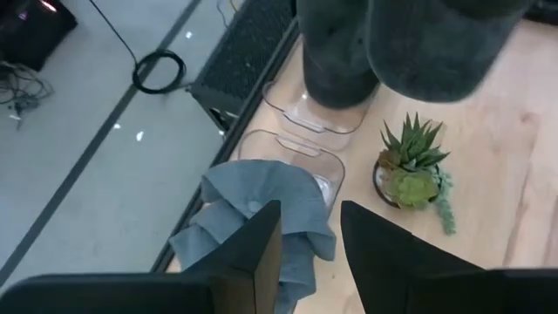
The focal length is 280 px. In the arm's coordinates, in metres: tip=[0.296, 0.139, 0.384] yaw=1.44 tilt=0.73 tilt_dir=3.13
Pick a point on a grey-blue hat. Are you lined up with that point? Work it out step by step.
Grey-blue hat: at (277, 184)
Spot straight below the gripper: (312, 250)
Error right in the picture ≈ -0.042 m
Error up in the picture ≈ 0.084 m
Picture right, in the arm's axes = (cos(yaw), sin(yaw)) = (cos(1.44), sin(1.44)) = (0.130, 0.991)
Picture up, in the arm's axes = (-sin(yaw), cos(yaw)) = (-0.991, 0.130)
Move = error right * picture right + error up * picture up = -0.042 * (0.130, 0.991) + 0.084 * (-0.991, 0.130) = (-0.089, -0.031) m
New position = tip + move = (0.296, 0.139) + (-0.089, -0.031) = (0.207, 0.108) m
Length of the move = sqrt((-0.089)^2 + (-0.031)^2) = 0.094 m
Lined up (within 0.02 m)? 0.094 >= 0.02, so no
